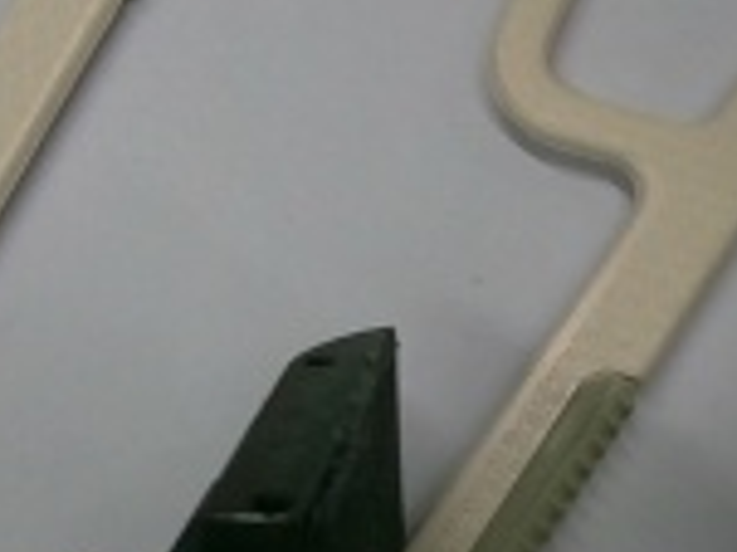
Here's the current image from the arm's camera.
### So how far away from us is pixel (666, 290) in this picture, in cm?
Around 11.0 centimeters

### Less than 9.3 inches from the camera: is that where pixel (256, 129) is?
Yes

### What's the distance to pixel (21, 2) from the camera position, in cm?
Around 13.8 centimeters

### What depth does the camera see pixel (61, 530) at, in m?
Around 0.115 meters

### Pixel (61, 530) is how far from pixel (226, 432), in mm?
Around 20 millimeters

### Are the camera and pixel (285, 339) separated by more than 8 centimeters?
Yes

